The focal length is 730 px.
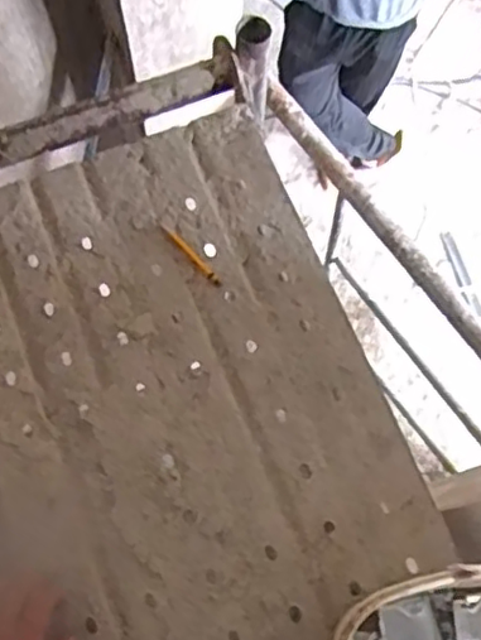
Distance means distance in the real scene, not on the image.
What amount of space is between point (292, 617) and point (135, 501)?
0.184 meters

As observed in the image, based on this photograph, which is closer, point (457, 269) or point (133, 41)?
point (133, 41)

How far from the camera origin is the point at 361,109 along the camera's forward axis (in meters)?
2.322

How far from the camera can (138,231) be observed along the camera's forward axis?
0.811 metres

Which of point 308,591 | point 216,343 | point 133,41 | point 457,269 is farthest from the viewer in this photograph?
point 457,269

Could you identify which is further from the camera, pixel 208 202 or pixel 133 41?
pixel 133 41

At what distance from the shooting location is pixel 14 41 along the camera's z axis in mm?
1166

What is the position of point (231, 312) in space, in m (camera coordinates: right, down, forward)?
(-0.010, -0.007, 0.782)

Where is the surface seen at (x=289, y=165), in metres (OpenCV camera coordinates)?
(0.176, -0.549, 2.688)

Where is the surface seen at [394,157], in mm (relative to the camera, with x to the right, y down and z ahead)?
(538, -566, 2627)

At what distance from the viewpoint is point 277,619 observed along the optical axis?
66.5 cm

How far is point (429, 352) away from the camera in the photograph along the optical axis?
251.4 centimetres

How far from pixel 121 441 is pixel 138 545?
0.342ft

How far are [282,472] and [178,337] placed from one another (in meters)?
0.179

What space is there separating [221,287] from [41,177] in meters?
0.252

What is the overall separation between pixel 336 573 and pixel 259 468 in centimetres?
12.3

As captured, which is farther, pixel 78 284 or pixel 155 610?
pixel 78 284

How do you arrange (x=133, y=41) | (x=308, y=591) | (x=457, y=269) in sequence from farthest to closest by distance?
(x=457, y=269) → (x=133, y=41) → (x=308, y=591)

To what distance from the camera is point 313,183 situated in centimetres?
272.6

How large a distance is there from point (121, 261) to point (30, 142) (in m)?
0.196

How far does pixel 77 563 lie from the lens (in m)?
0.674

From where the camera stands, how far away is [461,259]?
249.3 centimetres

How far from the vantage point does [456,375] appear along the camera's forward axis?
245.6cm
